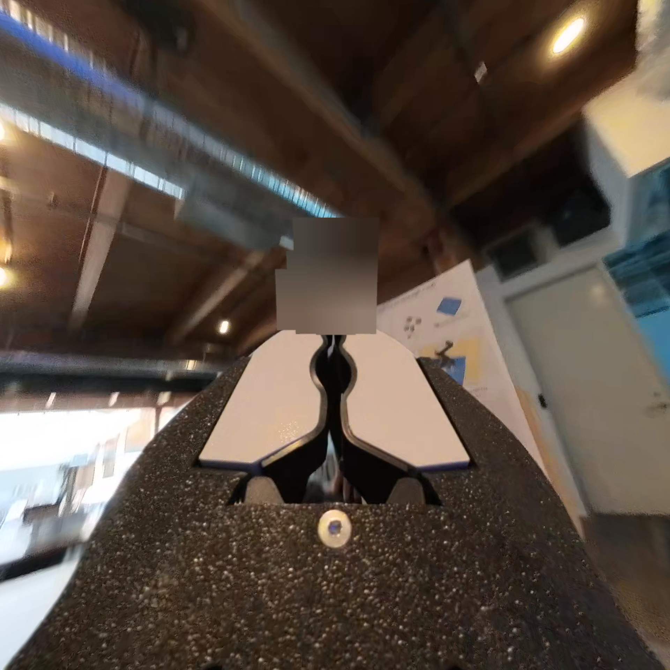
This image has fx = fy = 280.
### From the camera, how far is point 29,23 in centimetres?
Roughly 105 centimetres from the viewpoint.

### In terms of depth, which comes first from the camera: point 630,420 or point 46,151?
The closer one is point 46,151.

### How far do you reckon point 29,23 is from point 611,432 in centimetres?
About 475 centimetres, straight-line.

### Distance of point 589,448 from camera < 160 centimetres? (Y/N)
N.

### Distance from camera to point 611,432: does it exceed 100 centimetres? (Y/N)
Y.

